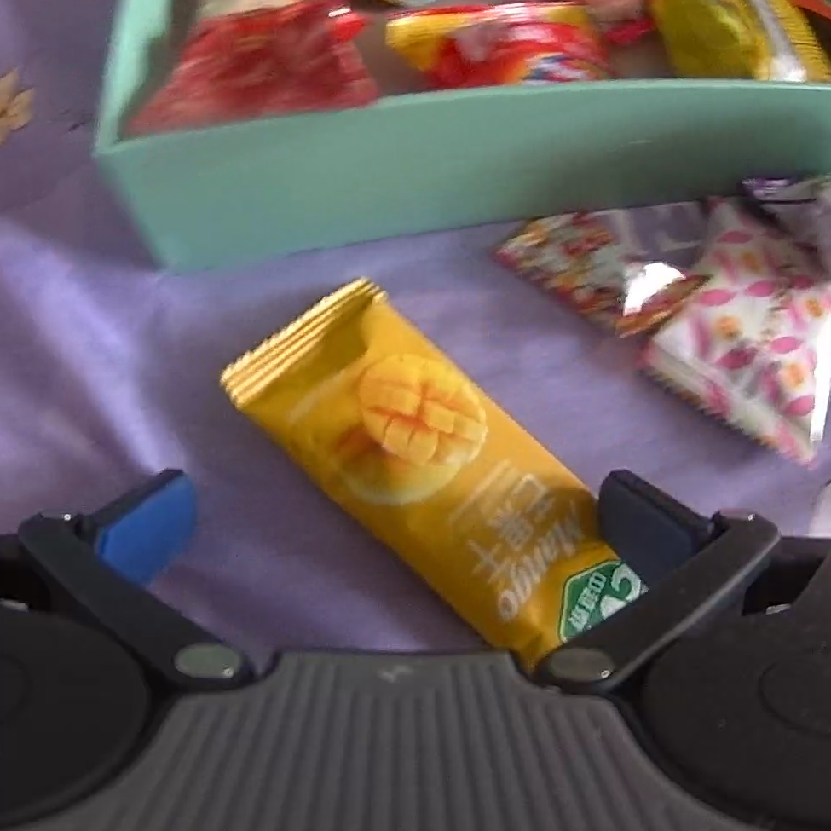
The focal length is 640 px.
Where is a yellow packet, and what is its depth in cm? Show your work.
Location: (354, 395)
Edges: (378, 537), (501, 410)
Apparent size = √((501 - 378)² + (537 - 410)²) = 177 px
Real size ≈ 4.3 cm
Depth = focal length × real size / apparent size = 640 × 4.3 / 177 = 15.5 cm
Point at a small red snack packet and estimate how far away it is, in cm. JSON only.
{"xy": [289, 60], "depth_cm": 15.7}
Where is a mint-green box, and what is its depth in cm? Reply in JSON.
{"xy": [227, 194], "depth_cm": 15.8}
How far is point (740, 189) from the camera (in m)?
0.196
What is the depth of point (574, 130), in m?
0.159
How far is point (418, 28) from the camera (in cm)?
19.8
